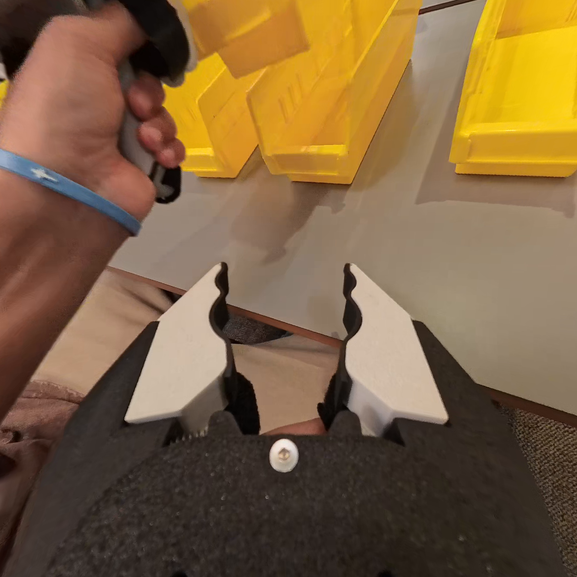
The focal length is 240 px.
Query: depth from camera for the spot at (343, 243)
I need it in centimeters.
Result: about 24 cm
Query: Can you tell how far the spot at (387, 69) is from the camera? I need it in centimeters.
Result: about 26 cm
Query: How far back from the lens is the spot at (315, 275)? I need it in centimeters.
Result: about 23 cm
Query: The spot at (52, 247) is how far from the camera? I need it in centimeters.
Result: about 13 cm
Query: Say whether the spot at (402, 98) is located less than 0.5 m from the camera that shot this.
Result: yes
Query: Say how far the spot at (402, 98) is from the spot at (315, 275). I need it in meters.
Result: about 0.28 m
